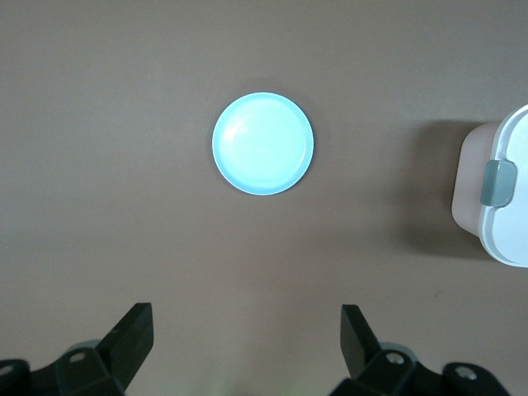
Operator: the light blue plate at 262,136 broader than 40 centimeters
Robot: no
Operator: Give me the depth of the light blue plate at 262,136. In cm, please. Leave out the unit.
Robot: 59
